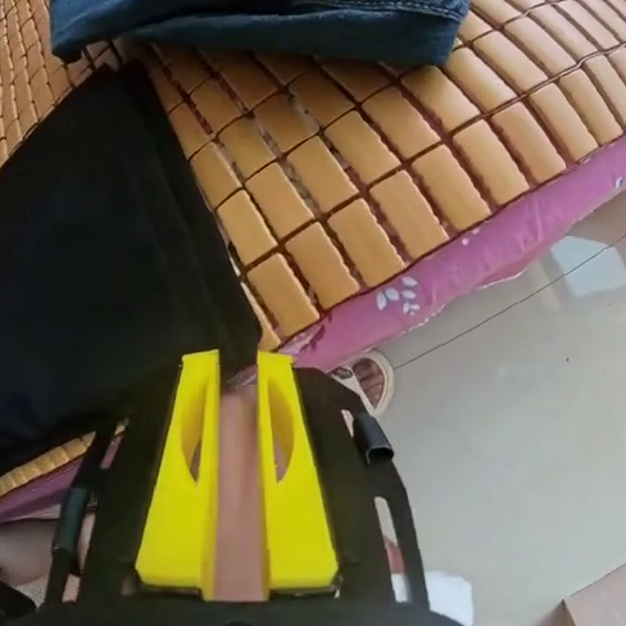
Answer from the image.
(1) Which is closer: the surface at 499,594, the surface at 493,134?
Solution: The surface at 493,134
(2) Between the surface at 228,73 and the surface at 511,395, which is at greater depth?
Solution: The surface at 511,395
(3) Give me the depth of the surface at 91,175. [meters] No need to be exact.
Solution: ~0.20 m
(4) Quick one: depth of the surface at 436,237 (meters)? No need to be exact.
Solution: ~0.16 m
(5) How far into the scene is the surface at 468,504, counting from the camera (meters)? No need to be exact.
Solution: ~0.61 m
